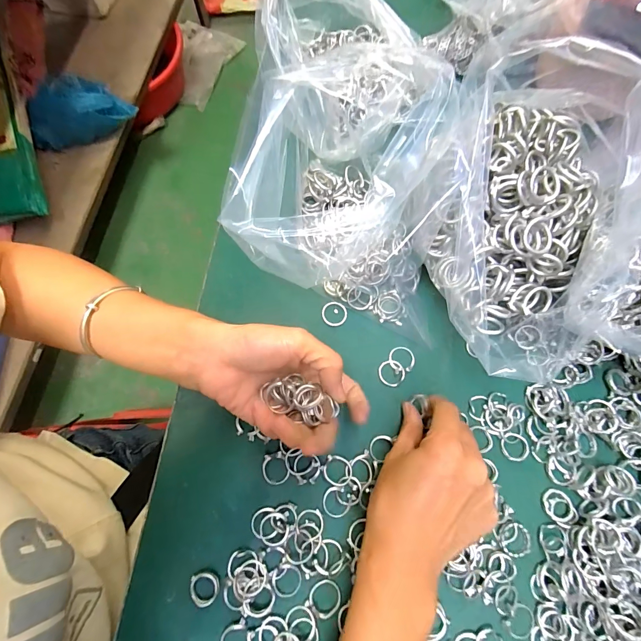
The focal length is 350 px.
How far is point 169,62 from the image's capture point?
1.08 metres

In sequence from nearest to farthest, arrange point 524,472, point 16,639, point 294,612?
point 16,639 < point 294,612 < point 524,472

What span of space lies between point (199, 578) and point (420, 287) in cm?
28.6

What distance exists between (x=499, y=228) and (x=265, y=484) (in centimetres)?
26.1

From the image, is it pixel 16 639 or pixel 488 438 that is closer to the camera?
pixel 16 639

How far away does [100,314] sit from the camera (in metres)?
0.25

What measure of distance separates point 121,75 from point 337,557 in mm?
1405

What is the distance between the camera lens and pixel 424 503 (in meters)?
0.20

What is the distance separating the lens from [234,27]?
1383 millimetres

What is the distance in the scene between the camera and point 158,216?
1.18m

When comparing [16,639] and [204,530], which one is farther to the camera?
[204,530]

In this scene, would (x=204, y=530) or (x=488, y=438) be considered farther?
(x=488, y=438)

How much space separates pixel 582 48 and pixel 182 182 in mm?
1238

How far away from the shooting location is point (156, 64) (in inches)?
42.85

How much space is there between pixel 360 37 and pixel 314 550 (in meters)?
0.42

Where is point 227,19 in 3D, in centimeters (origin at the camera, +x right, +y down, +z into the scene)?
(-36.9, -118.9, 138.0)

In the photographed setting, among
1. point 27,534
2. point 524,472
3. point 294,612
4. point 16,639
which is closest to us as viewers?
point 16,639

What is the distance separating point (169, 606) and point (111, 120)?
1.07m

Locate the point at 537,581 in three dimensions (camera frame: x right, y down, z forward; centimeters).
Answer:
(16.0, 19.3, 25.8)

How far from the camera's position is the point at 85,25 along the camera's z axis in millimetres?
1113

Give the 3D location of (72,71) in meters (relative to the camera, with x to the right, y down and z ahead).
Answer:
(-0.763, -0.765, 1.072)

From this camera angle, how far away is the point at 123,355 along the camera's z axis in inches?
9.88

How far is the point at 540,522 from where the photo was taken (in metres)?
0.27
